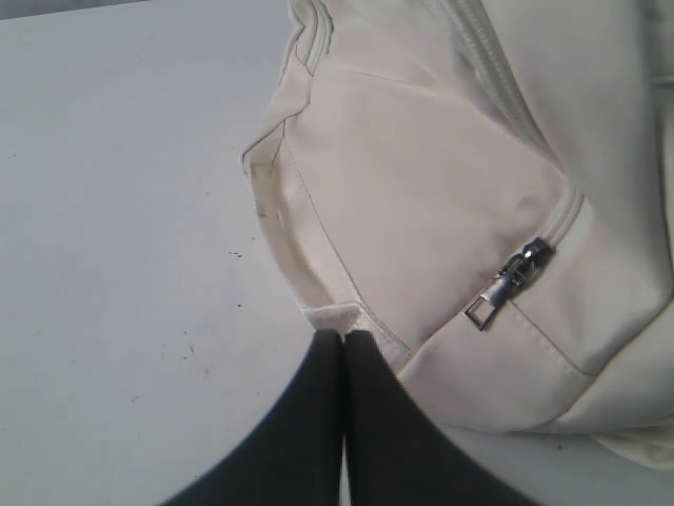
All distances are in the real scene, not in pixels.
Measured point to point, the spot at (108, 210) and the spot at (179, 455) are one hundred ninety millimetres apart.
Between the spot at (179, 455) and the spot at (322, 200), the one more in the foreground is the spot at (179, 455).
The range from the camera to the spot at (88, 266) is three hundred eighteen millimetres.
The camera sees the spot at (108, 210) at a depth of three hundred fifty-seven millimetres.
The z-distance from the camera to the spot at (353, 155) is two hundred seventy-five millimetres.
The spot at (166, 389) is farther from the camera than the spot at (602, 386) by seventy-five millimetres.
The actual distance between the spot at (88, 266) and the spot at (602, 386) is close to two hundred eighty millimetres.
